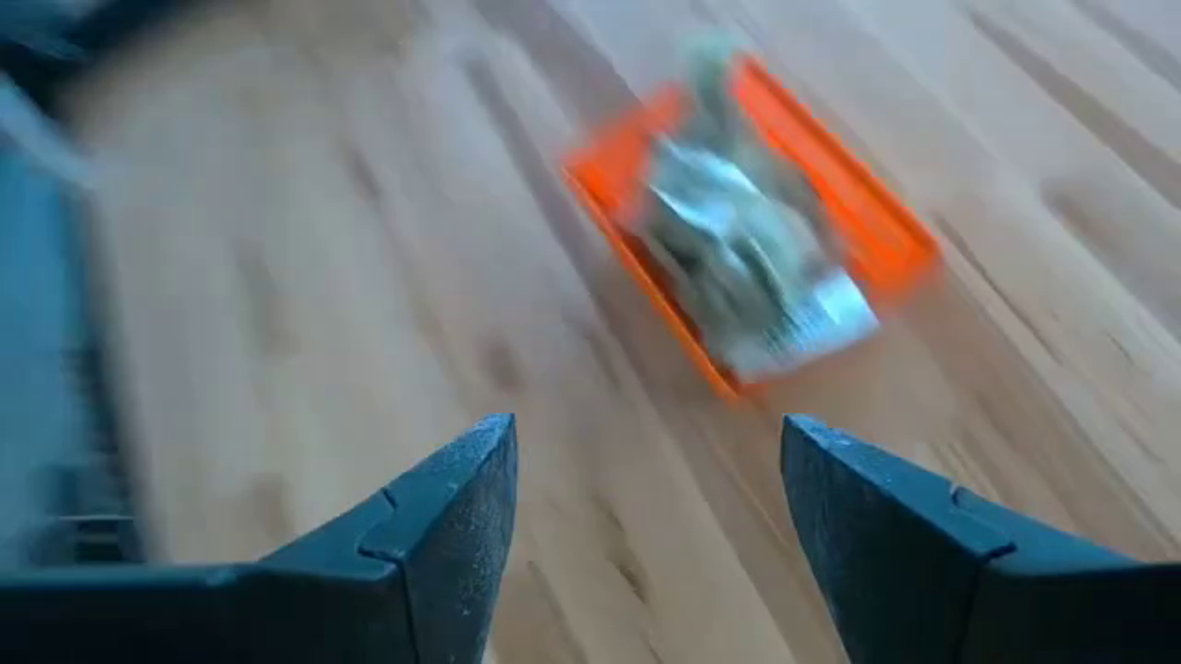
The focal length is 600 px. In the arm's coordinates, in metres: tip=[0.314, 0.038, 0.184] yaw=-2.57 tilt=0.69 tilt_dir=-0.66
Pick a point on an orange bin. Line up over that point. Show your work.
Orange bin: pixel (892, 249)
Where the gripper would land: (732, 483)
Error right in the picture ≈ 0.080 m
Error up in the picture ≈ 0.101 m
Picture right, in the arm's axes = (cos(yaw), sin(yaw)) = (cos(-2.57), sin(-2.57)) = (-0.841, -0.541)
Picture up, in the arm's axes = (-sin(yaw), cos(yaw)) = (0.541, -0.841)
Move = error right · picture right + error up · picture up = 0.080 · (-0.841, -0.541) + 0.101 · (0.541, -0.841) = (-0.013, -0.128) m
Target = tip + move = (0.314, 0.038) + (-0.013, -0.128) = (0.301, -0.090) m
Length of the move = √((-0.013)² + (-0.128)²) = 0.129 m
Already lined up (within 0.02 m)? 0.129 ≥ 0.02, so no
